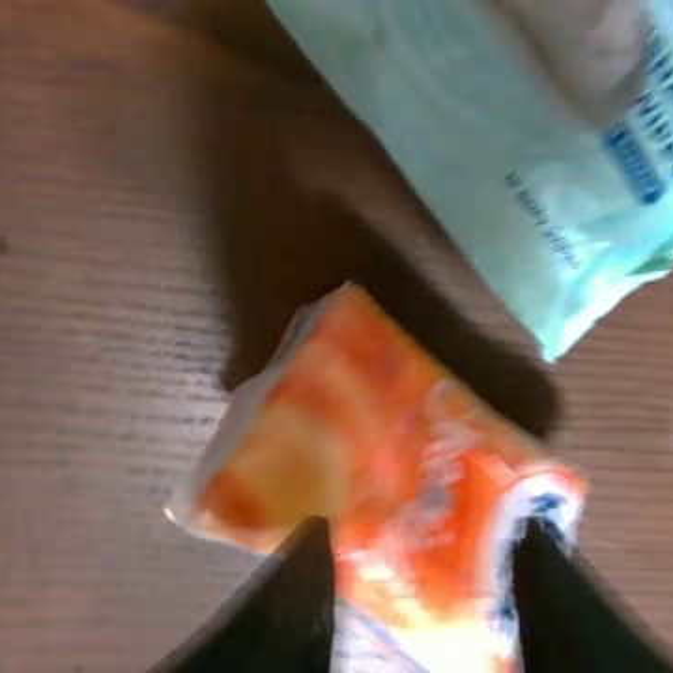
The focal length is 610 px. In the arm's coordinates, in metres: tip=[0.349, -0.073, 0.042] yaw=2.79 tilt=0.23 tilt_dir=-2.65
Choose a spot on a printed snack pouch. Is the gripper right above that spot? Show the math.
Printed snack pouch: at (359, 442)
Where the gripper would land: (401, 501)
Gap right in the image ≈ -0.007 m
Gap up in the image ≈ 0.010 m
Image right, in the arm's axes = (cos(yaw), sin(yaw)) = (cos(2.79), sin(2.79)) = (-0.939, 0.344)
Image up, in the arm's axes = (-sin(yaw), cos(yaw)) = (-0.344, -0.939)
Move = gap right × image right + gap up × image up = -0.007 × (-0.939, 0.344) + 0.010 × (-0.344, -0.939) = (0.003, -0.012) m
Target = tip + move = (0.349, -0.073) + (0.003, -0.012) = (0.352, -0.085) m
Distance to move = √(0.003² + (-0.012)²) = 0.012 m
Lined up (within 0.02 m)? 0.012 < 0.02, so yes
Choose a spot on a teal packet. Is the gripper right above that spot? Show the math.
Teal packet: at (574, 204)
Where the gripper would land: (401, 501)
Gap right in the image ≈ 0.030 m
Gap up in the image ≈ 0.052 m
Image right, in the arm's axes = (cos(yaw), sin(yaw)) = (cos(2.79), sin(2.79)) = (-0.939, 0.344)
Image up, in the arm's axes = (-sin(yaw), cos(yaw)) = (-0.344, -0.939)
Move = gap right × image right + gap up × image up = 0.030 × (-0.939, 0.344) + 0.052 × (-0.344, -0.939) = (-0.046, -0.039) m
Target = tip + move = (0.349, -0.073) + (-0.046, -0.039) = (0.303, -0.112) m
Distance to move = √((-0.046)² + (-0.039)²) = 0.060 m
Lined up (within 0.02 m)? 0.060 ≥ 0.02, so no
